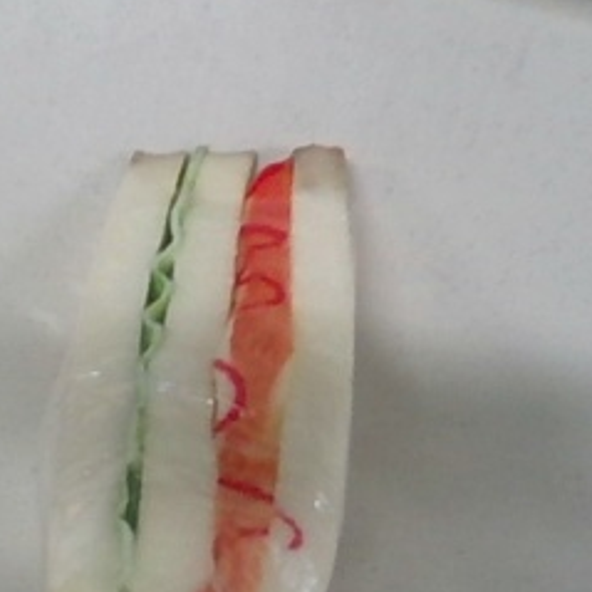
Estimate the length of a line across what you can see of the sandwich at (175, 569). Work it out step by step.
Physical size ≈ 4.3 cm
Endpoints: (46, 566), (331, 574)
Size in the image = √((331 - 46)² + (574 - 566)²) = 285 px
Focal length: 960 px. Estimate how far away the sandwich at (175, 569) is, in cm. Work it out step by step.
Depth = focal length · physical size / size in the image = 960 · 4.3 / 285 = 14.5 cm
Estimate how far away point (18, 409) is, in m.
0.221
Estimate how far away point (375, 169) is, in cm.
20.8
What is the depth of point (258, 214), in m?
0.175
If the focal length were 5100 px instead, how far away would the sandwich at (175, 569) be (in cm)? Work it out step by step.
Depth = focal length · physical size / size in the image = 5100 · 4.3 / 285 = 76.9 cm
